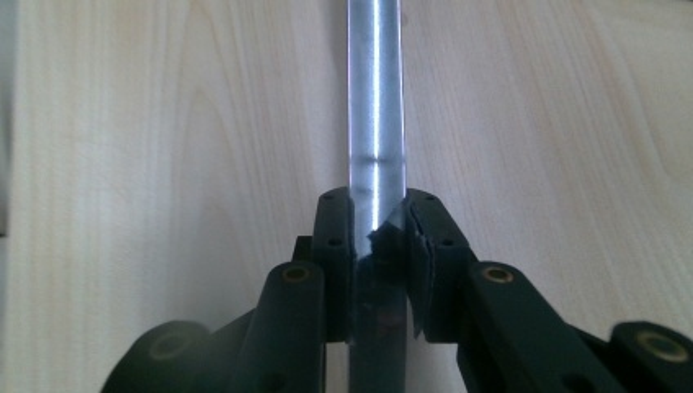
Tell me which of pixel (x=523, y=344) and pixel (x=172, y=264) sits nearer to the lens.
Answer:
It's pixel (x=523, y=344).
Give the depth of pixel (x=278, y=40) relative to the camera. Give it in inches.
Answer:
About 5.4 inches.
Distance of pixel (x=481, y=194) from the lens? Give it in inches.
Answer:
Pixel (x=481, y=194) sits about 4.9 inches away.
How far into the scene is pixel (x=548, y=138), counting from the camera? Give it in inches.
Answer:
The depth is 5.0 inches.
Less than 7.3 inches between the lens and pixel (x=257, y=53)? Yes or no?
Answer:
Yes.
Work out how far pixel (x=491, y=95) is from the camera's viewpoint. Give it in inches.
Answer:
I'd estimate 5.2 inches.
